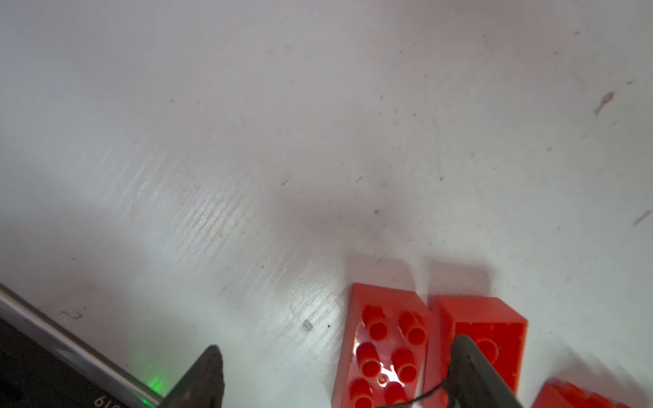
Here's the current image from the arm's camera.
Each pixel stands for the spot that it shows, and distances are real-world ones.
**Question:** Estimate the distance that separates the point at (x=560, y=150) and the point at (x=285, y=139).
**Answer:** 125mm

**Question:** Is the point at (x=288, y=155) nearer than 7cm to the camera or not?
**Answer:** No

